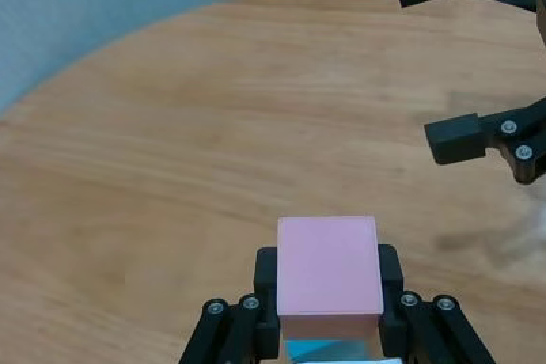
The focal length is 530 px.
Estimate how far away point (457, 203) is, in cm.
30.7
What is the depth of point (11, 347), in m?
0.307
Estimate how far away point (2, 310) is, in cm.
32.3
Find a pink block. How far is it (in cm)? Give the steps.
Position in the image: (330, 296)
Endpoints: (328, 218), (330, 337)
Span in the image = sqrt((330 - 328)^2 + (337 - 218)^2) = 119 px
True span ≈ 3.3 cm
Depth = focal length * true span / span in the image = 530 * 3.3 / 119 = 14.7 cm
